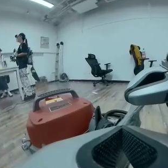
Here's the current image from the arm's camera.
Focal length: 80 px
Give me the range from the camera to the point at [91, 66]. Answer in metres.
I'd estimate 2.64 m.
What's the depth to the point at [84, 33]? Answer in metres.
Maybe 3.19 m.
What's the distance between the black office chair seen at [97, 67] and the point at [68, 19]? Answer in metres.
I get 3.19 m.
Distance of the point at [113, 60] from the lens? Answer in metres.
It's 2.56 m away.
